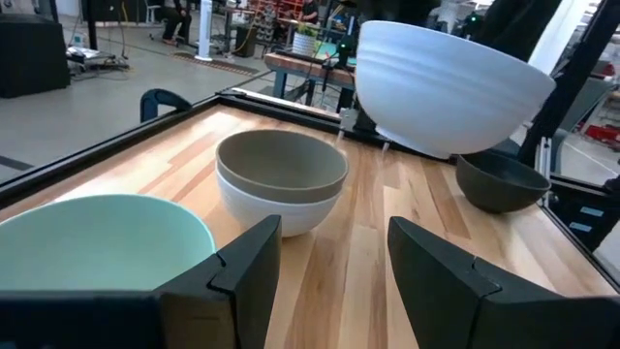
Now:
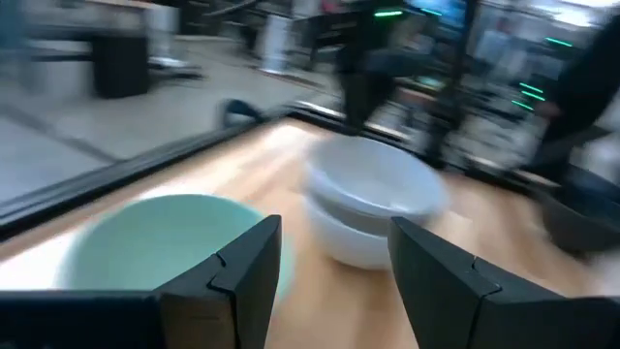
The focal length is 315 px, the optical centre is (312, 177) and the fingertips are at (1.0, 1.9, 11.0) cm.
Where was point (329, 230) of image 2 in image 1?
[250, 206]
